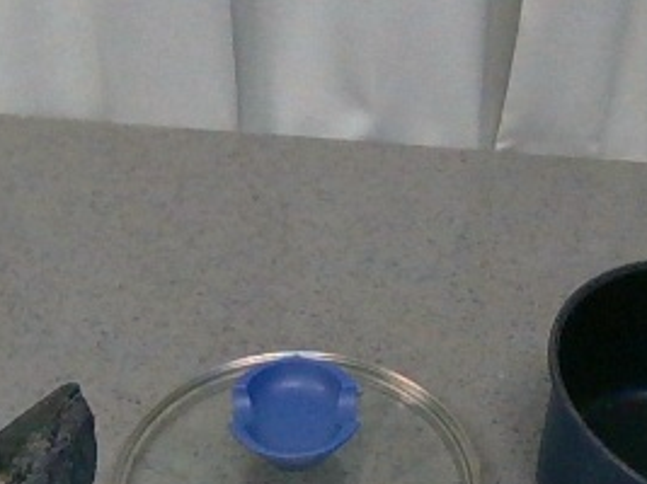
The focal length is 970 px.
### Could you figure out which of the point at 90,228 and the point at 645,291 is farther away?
the point at 90,228

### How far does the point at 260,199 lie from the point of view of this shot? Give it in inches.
26.1 in

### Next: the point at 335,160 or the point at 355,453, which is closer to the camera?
the point at 355,453

